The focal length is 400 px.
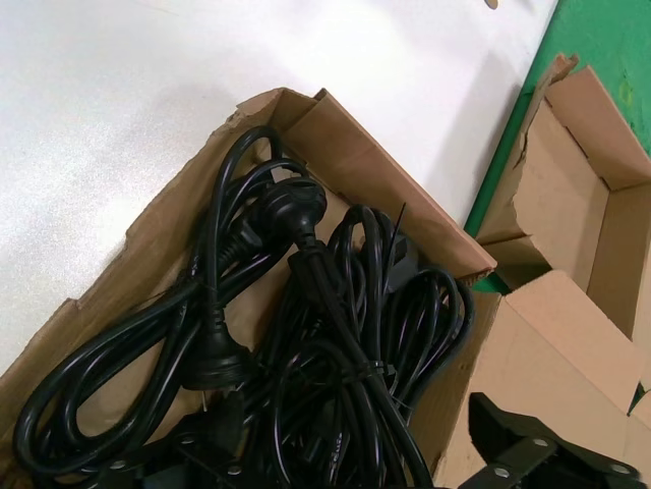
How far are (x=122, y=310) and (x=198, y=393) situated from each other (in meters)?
0.064

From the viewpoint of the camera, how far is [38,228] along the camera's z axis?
0.200m

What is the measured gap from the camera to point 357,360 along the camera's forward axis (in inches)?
7.32

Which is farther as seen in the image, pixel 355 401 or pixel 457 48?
pixel 457 48

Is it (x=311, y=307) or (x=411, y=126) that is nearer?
(x=311, y=307)

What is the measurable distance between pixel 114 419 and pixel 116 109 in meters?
0.170

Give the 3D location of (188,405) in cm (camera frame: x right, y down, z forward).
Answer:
(-7.8, 8.9, 22.3)

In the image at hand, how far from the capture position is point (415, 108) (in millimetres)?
353

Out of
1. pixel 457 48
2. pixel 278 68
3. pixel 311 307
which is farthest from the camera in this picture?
pixel 457 48

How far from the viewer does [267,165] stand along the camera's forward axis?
0.234m

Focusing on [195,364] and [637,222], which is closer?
[195,364]

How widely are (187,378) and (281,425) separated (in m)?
0.054

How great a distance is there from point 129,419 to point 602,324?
1.190 ft

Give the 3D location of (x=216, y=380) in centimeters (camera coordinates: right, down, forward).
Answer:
(-5.4, 6.5, 19.3)

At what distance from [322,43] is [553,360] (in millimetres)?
313

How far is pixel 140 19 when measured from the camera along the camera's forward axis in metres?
0.244

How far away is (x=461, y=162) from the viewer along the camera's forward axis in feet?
1.220

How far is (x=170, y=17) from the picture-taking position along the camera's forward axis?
0.254m

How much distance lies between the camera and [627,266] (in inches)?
16.73

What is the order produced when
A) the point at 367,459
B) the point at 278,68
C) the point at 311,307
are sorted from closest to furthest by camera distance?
the point at 367,459 → the point at 311,307 → the point at 278,68

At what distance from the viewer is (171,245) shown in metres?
0.214

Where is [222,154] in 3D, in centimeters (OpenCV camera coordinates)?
(-5.6, -4.9, 21.2)

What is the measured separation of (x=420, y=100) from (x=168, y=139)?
0.737 feet
